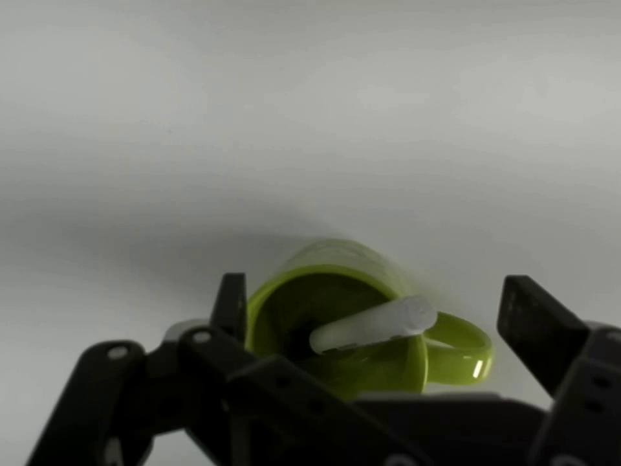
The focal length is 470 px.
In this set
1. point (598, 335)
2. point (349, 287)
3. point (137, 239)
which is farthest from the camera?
point (137, 239)

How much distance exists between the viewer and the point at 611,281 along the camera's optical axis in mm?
283

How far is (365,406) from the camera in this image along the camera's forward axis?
0.094 m

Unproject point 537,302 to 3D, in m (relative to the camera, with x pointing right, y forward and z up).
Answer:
(0.065, 0.140, -0.020)

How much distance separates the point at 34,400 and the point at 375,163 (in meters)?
0.295

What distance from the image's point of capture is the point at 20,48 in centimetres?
30.6

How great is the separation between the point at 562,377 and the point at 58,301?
312 mm

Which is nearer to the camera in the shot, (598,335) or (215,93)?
(598,335)

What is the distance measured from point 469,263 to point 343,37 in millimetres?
155

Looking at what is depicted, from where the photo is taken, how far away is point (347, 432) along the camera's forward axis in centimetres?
7.7

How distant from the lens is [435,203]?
0.948 ft

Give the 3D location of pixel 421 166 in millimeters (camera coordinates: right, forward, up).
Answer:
(66, 287, 40)

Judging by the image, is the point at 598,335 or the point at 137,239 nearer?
the point at 598,335

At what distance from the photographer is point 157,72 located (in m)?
0.298

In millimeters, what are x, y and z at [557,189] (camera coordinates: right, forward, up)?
(141, 281, 25)

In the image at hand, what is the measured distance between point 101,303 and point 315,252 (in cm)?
16.6

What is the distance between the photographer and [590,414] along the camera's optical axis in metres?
0.085

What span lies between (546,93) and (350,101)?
4.30 inches

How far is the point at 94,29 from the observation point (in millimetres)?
299

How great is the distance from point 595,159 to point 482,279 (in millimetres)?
91

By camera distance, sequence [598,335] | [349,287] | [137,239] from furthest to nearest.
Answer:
[137,239], [349,287], [598,335]

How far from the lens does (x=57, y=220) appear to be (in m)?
0.317

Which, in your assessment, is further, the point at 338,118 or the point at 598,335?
the point at 338,118
